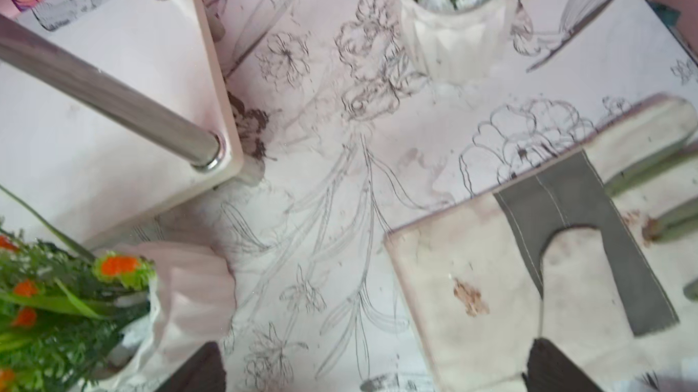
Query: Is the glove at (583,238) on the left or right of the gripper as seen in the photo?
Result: Right.
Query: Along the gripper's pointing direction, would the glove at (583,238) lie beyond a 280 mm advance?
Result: No.
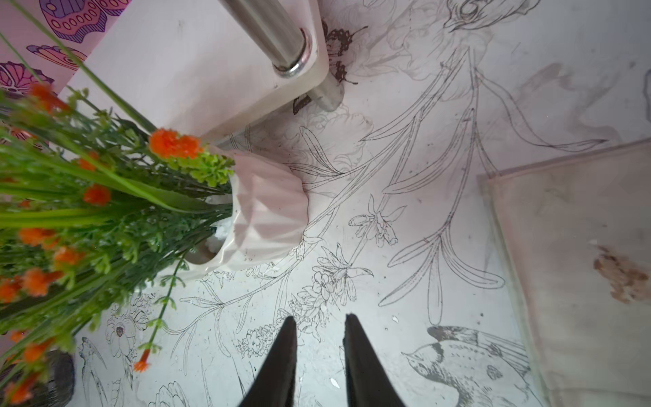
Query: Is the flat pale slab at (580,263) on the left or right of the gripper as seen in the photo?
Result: Right.
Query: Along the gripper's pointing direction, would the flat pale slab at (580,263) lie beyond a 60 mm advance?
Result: No.
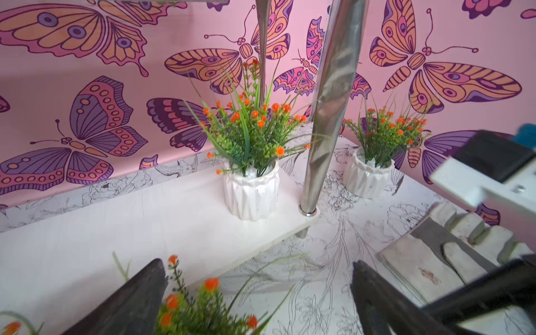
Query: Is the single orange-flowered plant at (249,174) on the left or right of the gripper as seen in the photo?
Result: Left.
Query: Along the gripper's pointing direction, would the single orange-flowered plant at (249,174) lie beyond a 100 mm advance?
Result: Yes.
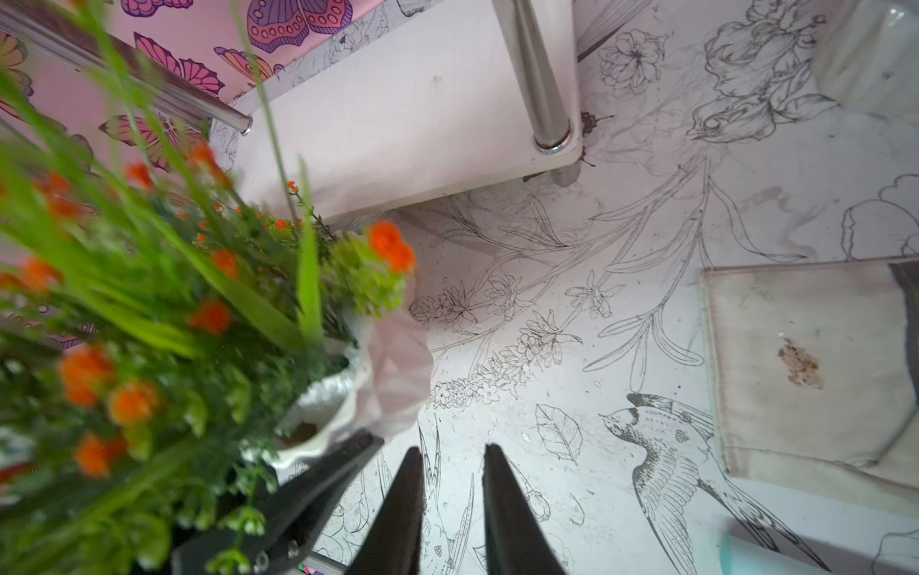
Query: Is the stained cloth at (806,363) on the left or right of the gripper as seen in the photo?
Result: Right.
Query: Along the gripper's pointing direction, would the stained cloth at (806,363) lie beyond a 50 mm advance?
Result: Yes.
